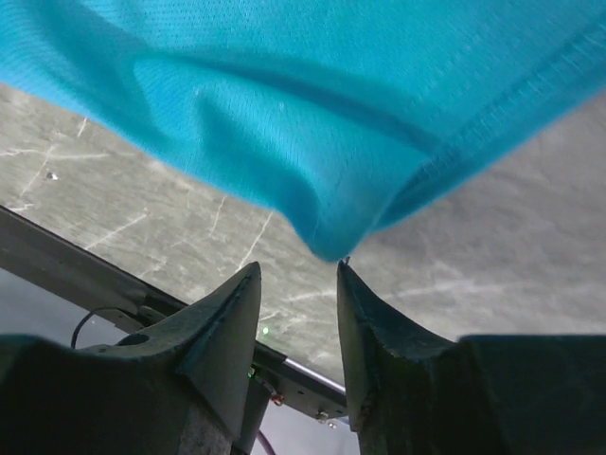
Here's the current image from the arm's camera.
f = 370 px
How far does the teal cloth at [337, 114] sit to either side of the jaws?
right by 1.4 centimeters
In this picture, how far from the camera is the teal cloth?
11.8 centimeters
